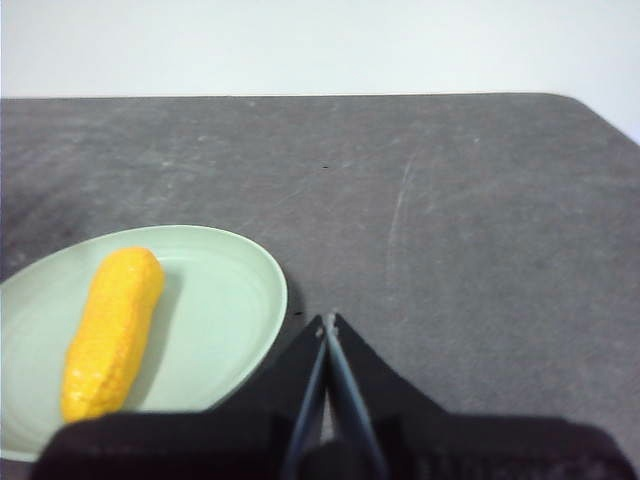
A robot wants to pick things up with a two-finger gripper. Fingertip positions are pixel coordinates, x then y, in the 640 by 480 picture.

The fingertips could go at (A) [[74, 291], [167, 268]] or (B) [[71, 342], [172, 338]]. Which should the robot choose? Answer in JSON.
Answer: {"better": "B", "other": "off_balance"}

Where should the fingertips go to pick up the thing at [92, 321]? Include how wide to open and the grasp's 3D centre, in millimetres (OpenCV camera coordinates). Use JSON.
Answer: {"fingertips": [[51, 357], [193, 306]], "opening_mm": 86, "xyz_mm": [-128, 59, 289]}

